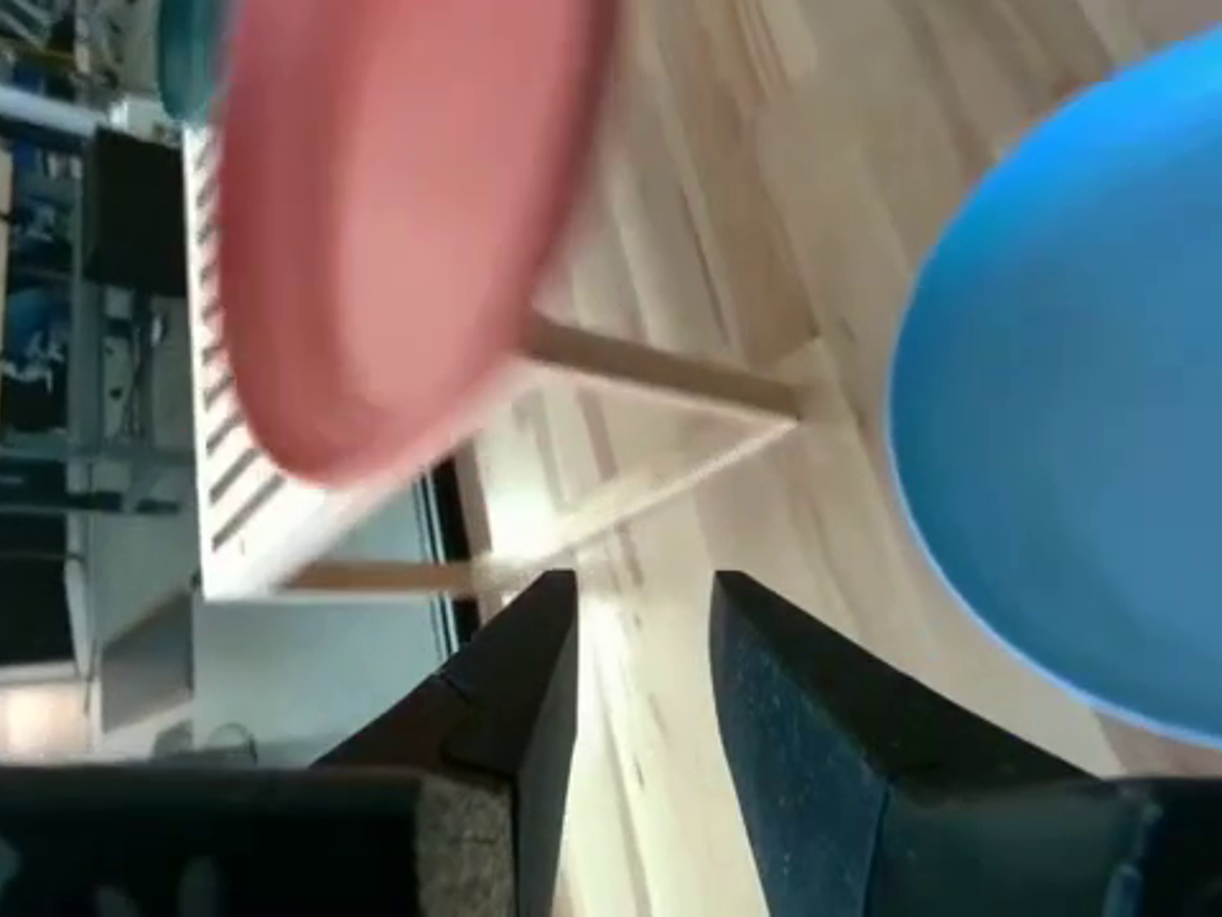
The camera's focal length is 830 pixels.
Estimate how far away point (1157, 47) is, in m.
0.27
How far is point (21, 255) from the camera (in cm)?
335.5
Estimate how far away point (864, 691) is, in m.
0.07
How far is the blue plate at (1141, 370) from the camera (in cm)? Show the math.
Physical span ≈ 19.1 cm
Edges: (1137, 67), (1137, 719)
Span in the image = 719 - 67 = 652 px
Distance from the camera = focal length × physical span / span in the image = 830 × 19.1 / 652 = 24.3 cm
